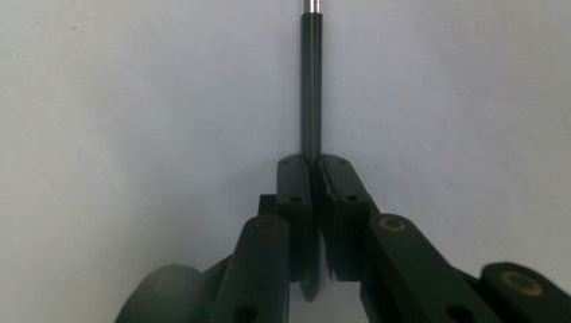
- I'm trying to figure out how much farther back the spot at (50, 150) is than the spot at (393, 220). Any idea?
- 0.046 metres.
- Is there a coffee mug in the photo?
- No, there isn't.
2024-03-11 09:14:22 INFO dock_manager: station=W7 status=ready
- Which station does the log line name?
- The log line names station W7.
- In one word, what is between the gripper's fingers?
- Pen
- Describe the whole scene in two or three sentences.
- Dark, jointed gripper fingers reach in from the bottom of the photo and close around a slim black pen with a silver section at the top. The background is a plain, pale grey-white surface with nothing else on it.
